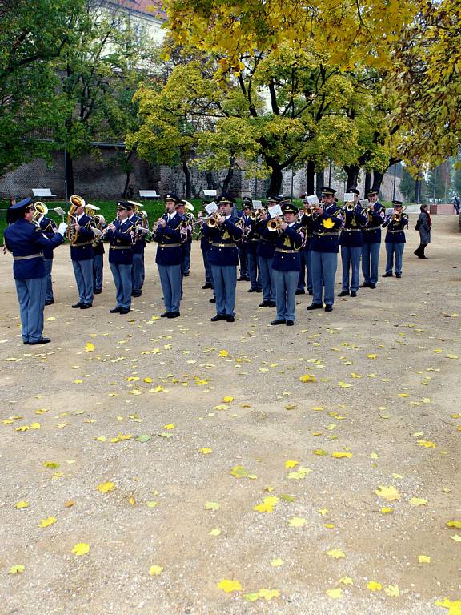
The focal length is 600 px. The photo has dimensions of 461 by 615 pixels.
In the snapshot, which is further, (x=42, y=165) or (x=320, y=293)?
(x=42, y=165)

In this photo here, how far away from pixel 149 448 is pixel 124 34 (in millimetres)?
37344

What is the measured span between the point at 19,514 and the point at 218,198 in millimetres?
8145

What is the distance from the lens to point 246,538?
4113 mm

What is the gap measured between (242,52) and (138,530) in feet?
23.4

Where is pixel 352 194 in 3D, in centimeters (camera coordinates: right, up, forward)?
(276, 254, 1349)

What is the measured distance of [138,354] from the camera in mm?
8812

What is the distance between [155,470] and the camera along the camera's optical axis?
514cm

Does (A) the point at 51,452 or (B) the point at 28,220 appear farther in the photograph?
(B) the point at 28,220

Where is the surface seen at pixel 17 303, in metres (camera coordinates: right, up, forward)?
(-4.68, 0.10, 13.08)

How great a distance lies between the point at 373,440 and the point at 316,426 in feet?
2.03

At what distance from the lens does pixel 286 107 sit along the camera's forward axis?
3136cm

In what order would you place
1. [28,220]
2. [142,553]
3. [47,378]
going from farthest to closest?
[28,220]
[47,378]
[142,553]

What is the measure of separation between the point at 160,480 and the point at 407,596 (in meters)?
2.19

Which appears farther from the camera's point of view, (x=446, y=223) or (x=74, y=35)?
(x=446, y=223)

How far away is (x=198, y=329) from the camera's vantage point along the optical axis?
10414 millimetres

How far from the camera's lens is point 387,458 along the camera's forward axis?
5297 millimetres

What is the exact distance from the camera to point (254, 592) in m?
3.56

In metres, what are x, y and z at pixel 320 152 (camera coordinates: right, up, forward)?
(4.48, 7.71, 29.67)

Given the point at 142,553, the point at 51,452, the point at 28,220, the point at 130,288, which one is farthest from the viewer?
the point at 130,288

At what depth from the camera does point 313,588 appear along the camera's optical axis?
3604mm

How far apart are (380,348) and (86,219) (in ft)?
22.3

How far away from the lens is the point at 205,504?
4562 mm
